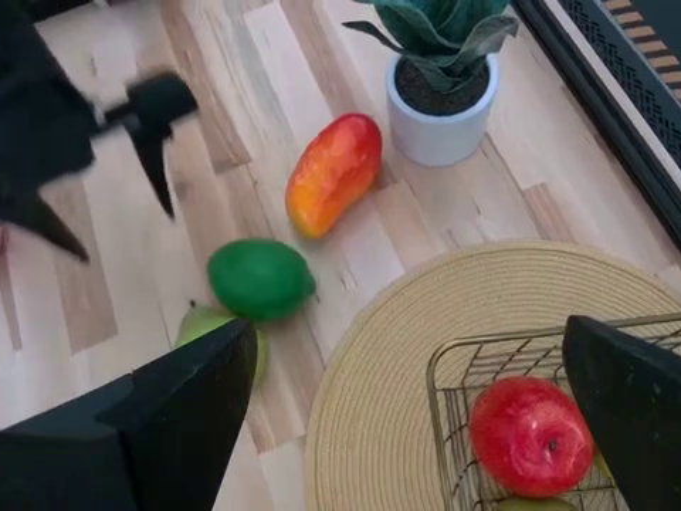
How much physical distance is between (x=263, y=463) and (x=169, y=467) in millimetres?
344

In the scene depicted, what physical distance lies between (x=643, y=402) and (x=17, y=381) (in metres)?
0.51

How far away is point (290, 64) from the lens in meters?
0.50

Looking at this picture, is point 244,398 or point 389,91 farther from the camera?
point 389,91

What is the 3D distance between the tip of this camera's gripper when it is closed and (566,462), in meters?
0.24

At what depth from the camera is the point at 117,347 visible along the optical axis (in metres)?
0.43

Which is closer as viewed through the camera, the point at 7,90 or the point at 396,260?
the point at 7,90

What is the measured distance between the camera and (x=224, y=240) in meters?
0.45

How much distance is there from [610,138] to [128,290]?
47.8cm

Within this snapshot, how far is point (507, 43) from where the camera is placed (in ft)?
1.55

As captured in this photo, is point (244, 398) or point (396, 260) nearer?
point (244, 398)

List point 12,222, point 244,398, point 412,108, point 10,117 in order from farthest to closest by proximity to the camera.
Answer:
point 412,108 > point 12,222 > point 10,117 > point 244,398

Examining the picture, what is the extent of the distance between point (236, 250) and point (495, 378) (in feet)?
0.78

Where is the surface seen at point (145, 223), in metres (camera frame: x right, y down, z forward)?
(-0.191, -0.031, 0.467)

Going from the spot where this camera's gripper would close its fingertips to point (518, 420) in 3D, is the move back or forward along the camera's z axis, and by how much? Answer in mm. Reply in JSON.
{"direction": "forward", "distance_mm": 189}

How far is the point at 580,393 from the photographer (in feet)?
0.31

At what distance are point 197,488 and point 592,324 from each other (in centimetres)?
8.4

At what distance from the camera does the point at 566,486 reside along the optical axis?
0.28 m

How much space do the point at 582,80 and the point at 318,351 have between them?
1.184 feet

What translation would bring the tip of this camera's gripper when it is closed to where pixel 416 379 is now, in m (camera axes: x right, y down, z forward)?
(0.047, 0.086, 0.278)

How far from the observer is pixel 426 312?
0.40 m

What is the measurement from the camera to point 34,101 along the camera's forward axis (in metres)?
0.27

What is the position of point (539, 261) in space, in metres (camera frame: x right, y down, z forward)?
(0.178, 0.006, 0.401)

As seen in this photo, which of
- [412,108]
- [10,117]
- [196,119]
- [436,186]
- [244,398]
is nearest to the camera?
[244,398]

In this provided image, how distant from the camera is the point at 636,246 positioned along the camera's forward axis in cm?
39.3

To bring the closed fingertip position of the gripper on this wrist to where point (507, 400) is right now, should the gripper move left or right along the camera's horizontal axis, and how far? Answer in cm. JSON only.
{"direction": "right", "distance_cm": 9.7}

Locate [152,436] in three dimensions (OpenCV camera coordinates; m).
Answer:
(-0.027, 0.026, 0.067)
